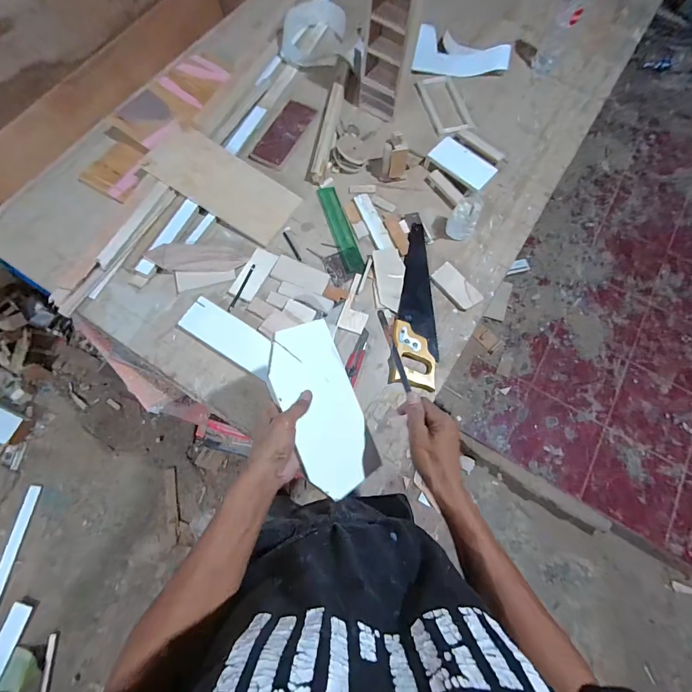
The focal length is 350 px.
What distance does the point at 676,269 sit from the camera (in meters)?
1.582

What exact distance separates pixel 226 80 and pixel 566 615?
80.76 inches

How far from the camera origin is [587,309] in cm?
148.1

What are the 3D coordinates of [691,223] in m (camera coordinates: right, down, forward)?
(1.690, -0.600, 1.691)

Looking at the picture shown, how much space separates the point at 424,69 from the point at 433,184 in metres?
0.439

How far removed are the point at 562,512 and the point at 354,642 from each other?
132.9cm

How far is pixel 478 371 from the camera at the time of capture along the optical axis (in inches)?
54.02

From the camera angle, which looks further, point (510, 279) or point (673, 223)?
point (673, 223)

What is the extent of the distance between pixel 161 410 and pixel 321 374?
0.517m

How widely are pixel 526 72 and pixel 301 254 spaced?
0.963 metres

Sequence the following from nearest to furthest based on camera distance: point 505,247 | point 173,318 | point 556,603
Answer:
point 173,318
point 505,247
point 556,603

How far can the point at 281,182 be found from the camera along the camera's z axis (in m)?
0.912

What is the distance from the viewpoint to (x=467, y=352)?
137.6cm

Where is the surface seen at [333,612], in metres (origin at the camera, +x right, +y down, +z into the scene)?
(-0.009, 0.202, 0.262)

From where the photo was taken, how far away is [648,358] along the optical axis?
140.0 centimetres

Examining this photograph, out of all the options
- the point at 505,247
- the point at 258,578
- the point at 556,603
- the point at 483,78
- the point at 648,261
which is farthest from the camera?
the point at 648,261

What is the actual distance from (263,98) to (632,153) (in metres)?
1.960

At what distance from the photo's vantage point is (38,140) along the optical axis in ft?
3.541

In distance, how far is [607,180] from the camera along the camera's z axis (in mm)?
1767

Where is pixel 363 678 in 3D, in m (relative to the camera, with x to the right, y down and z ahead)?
(0.010, 0.199, 0.207)

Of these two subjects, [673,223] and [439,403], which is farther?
[673,223]

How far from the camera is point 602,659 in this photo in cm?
120.8

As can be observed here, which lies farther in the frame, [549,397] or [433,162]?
[549,397]
